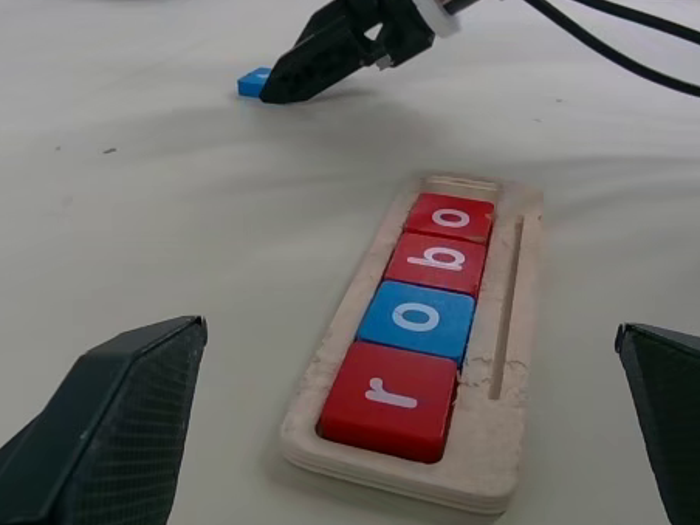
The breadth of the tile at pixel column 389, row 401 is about 3.2 cm.
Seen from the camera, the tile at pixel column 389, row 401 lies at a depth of 16.3 cm.
